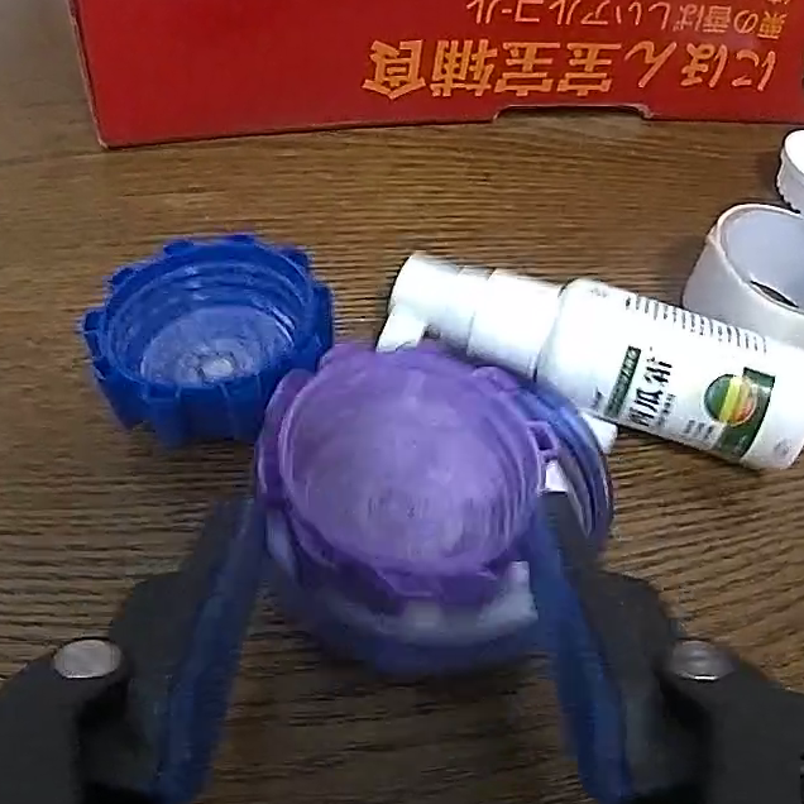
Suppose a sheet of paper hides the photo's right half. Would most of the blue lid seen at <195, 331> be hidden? No.
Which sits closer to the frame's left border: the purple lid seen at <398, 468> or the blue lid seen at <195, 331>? The blue lid.
